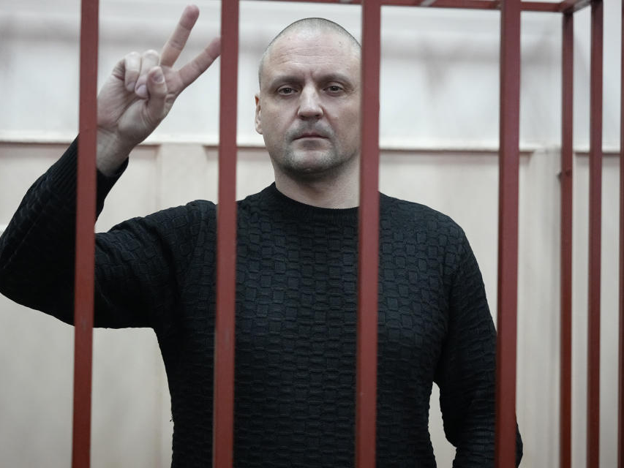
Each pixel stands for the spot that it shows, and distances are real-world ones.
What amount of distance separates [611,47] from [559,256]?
58 cm

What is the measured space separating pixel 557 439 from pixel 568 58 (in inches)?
39.8

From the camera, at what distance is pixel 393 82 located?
183cm

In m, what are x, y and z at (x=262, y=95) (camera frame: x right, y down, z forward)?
(-0.08, -0.23, 1.15)

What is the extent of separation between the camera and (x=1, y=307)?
168cm

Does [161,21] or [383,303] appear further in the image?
[161,21]

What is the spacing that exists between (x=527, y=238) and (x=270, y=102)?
1.04 m

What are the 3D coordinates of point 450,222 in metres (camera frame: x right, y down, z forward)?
(0.23, -0.02, 1.15)

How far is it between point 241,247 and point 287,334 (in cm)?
16

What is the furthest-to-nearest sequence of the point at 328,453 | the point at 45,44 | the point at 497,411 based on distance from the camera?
the point at 45,44 > the point at 328,453 > the point at 497,411

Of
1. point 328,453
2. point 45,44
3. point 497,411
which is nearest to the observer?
point 497,411

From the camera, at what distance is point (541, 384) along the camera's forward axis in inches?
73.9

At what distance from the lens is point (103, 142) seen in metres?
0.68

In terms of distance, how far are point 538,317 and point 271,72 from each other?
113 centimetres

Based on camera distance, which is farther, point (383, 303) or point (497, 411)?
point (383, 303)

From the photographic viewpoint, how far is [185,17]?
593mm

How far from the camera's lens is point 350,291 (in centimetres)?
103

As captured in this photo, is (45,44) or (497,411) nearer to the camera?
(497,411)

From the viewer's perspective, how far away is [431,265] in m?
1.06

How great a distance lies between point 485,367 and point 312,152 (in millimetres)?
420

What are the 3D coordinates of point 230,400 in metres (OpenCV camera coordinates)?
(-0.06, 0.13, 0.54)

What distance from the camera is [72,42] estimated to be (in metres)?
1.71

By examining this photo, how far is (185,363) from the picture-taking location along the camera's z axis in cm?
103
